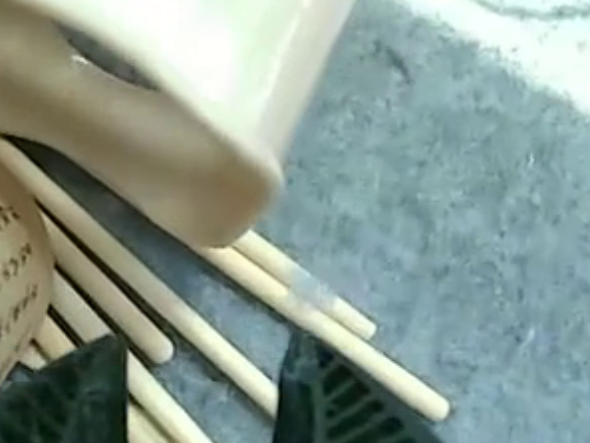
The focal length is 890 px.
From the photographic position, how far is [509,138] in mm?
226

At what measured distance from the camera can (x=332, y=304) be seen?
0.207 metres

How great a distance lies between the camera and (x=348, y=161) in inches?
8.52

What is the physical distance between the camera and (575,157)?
229 millimetres

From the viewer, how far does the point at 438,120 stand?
22.3 cm

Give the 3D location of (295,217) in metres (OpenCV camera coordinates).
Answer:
(0.000, -0.001, 0.211)

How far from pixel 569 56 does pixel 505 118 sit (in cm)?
2.4

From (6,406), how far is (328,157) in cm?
12.3

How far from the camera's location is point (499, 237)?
8.72 inches

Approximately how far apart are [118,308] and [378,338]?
60 millimetres

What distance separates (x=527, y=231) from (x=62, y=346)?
11.3cm

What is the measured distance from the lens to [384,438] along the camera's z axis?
10.9 cm

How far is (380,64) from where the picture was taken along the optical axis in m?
0.222

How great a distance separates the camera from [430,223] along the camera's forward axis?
0.218 m

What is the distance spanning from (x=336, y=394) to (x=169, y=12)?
0.058 meters

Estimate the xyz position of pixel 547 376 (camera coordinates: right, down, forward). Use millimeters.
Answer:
(58, 36, 218)

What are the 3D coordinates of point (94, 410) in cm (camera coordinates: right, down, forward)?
(-2.6, 2.5, 11.6)

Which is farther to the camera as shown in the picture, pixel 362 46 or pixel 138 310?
pixel 362 46

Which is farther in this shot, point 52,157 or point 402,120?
point 402,120

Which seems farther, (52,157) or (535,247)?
(535,247)

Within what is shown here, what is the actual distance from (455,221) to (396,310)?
0.087ft
